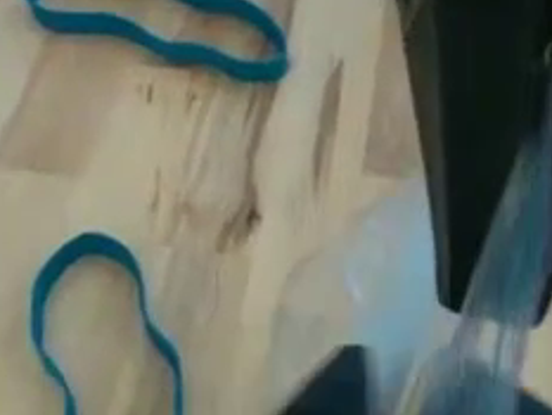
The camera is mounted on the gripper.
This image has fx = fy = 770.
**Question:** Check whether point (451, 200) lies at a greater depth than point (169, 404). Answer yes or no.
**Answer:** No

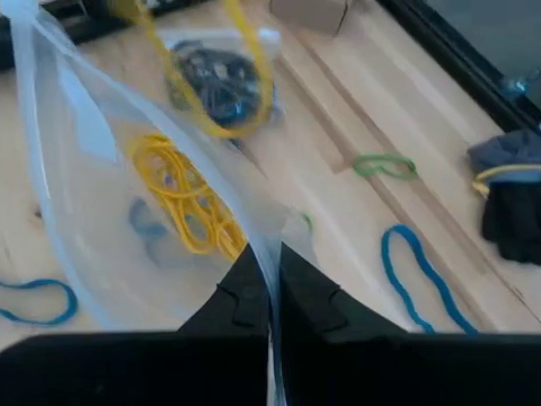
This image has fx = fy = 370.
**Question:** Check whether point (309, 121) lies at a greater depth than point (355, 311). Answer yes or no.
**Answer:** Yes

